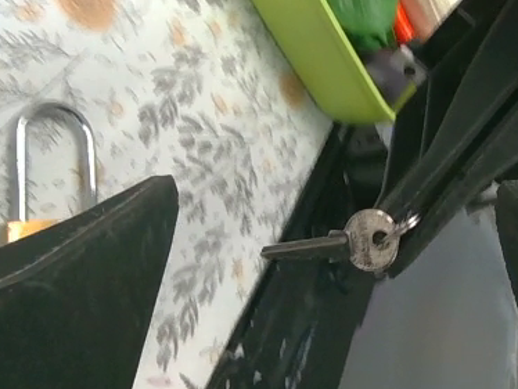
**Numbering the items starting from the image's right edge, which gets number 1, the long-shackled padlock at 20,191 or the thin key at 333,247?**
the thin key

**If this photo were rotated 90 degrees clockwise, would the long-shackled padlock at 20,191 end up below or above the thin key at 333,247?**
above

